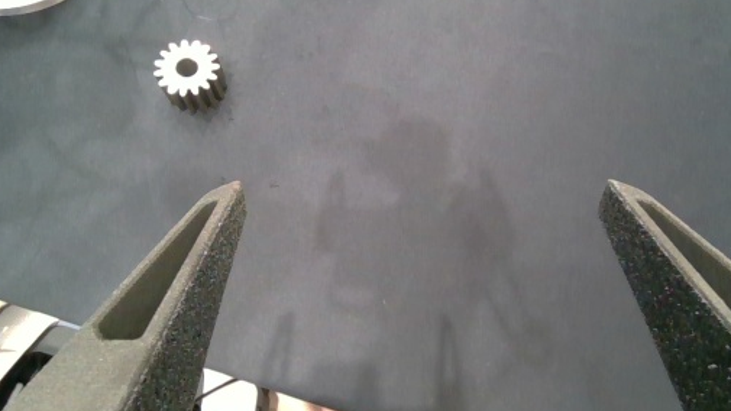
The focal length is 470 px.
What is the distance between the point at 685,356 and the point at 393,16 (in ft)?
1.09

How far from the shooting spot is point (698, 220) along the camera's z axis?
1.105ft

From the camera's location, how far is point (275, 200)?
32.1 centimetres

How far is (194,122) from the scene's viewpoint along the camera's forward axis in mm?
332

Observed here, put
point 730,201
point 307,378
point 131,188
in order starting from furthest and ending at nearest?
point 730,201, point 131,188, point 307,378

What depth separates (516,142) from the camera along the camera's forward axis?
344mm

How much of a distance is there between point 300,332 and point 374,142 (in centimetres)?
14.0

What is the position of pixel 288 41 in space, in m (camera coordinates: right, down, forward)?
(-0.057, -0.122, 0.354)

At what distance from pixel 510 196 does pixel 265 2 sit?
23.4 centimetres

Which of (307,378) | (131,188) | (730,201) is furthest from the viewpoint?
(730,201)

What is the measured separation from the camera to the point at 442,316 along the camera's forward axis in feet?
1.01

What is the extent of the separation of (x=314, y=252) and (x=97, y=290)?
0.452 feet

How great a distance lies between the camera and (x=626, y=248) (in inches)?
4.36

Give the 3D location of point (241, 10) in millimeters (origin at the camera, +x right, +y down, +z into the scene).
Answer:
(-93, -146, 359)

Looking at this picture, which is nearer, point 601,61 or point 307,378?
point 307,378

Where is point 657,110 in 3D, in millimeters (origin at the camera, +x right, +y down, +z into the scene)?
(228, -74, 359)

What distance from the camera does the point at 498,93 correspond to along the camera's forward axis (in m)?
0.35

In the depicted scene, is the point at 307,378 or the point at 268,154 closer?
the point at 307,378

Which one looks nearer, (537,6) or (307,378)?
(307,378)

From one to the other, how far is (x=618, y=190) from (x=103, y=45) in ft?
1.17

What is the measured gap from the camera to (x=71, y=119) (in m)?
0.33

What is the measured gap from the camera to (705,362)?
8.1 centimetres

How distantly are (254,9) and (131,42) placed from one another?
92 mm
